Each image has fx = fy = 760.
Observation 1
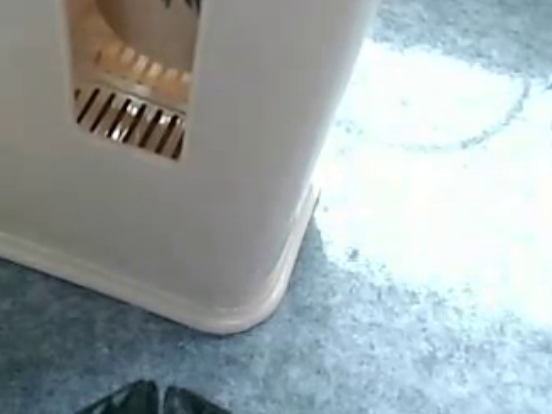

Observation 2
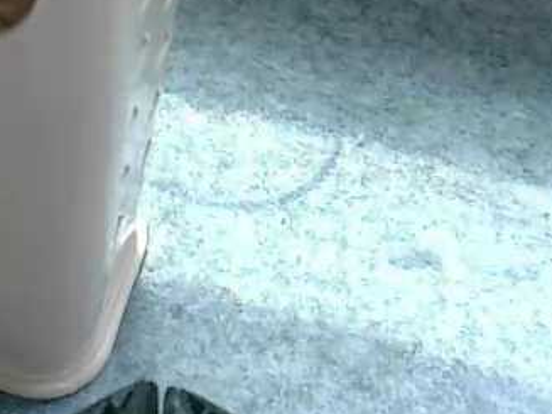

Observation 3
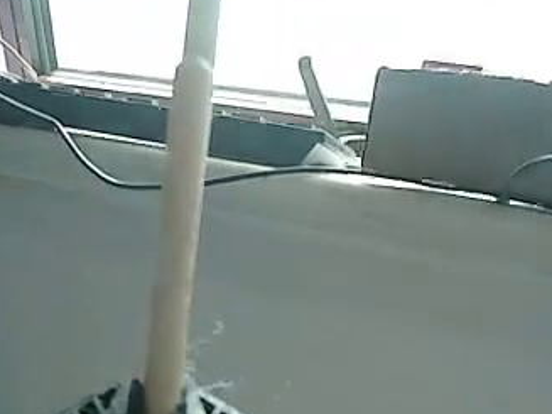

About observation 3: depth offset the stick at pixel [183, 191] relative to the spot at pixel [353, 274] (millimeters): -254
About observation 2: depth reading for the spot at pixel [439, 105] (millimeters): 309
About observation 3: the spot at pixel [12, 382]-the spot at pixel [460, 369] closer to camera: spot at pixel [460, 369]
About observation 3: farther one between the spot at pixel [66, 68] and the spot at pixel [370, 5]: spot at pixel [66, 68]
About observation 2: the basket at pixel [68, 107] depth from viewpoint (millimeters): 119
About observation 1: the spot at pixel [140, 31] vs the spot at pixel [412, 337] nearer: spot at pixel [140, 31]
